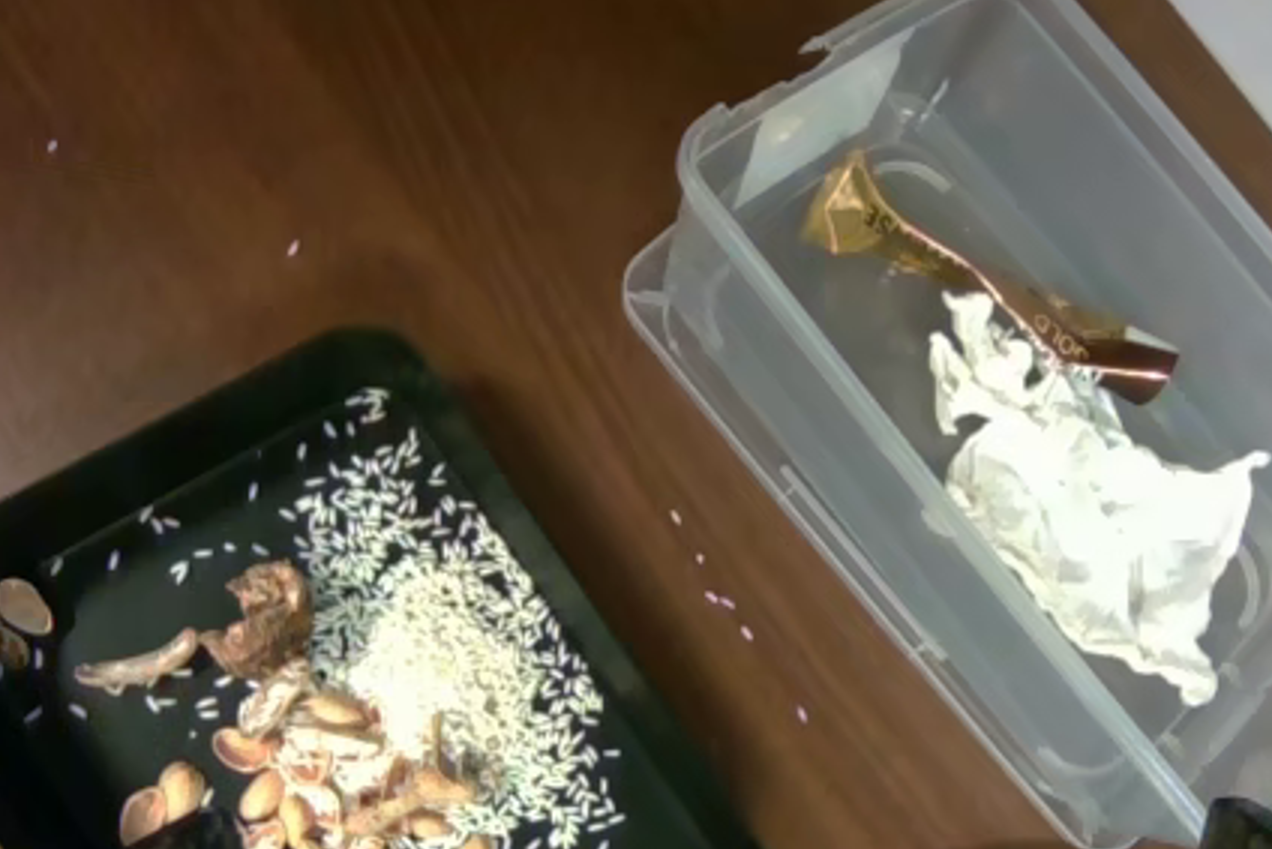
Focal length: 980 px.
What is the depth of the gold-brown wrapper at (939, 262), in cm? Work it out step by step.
Physical size: about 17.0 cm
Opposite edges: (823, 189), (1152, 398)
Apparent size = sqrt((1152 - 823)^2 + (398 - 189)^2) = 390 px
Distance = focal length * physical size / apparent size = 980 * 17.0 / 390 = 42.7 cm
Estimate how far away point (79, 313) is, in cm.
36.4
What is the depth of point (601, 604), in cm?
38.4
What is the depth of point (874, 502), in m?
0.38
